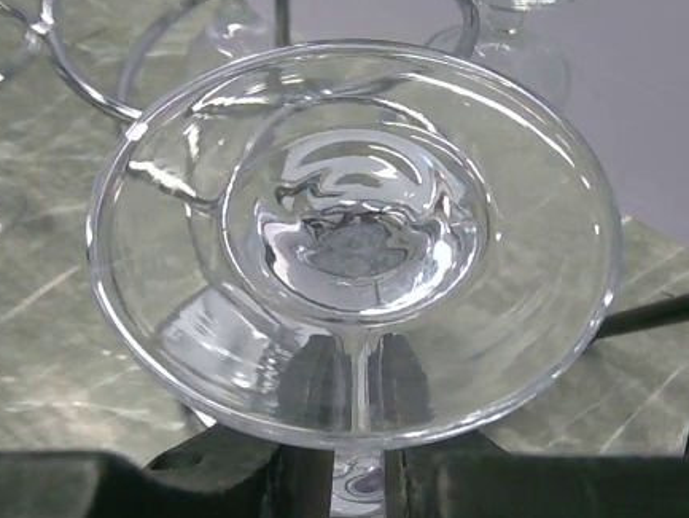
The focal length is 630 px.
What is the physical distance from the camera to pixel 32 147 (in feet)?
1.675

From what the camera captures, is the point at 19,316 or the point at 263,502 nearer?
the point at 263,502

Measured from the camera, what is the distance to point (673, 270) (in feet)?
1.493

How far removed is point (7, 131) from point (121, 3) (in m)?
0.205

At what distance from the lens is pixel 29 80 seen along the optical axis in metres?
0.564

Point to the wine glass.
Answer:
(355,231)

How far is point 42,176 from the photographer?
49.2 centimetres

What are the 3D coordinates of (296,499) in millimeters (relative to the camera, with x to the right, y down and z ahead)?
(-6, 31, 81)

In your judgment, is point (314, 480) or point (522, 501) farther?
point (314, 480)

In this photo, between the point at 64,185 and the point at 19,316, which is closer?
the point at 19,316

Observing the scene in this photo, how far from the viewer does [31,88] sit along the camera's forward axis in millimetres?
558

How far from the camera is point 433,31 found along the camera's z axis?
522 millimetres

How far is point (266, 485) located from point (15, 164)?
0.508 metres

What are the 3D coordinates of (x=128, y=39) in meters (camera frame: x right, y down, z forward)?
(-0.206, -0.209, 0.610)

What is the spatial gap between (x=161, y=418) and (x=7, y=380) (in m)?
0.098

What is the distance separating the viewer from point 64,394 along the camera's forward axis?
14.90 inches

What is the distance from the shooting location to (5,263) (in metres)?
0.438

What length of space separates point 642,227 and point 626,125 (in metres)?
0.084
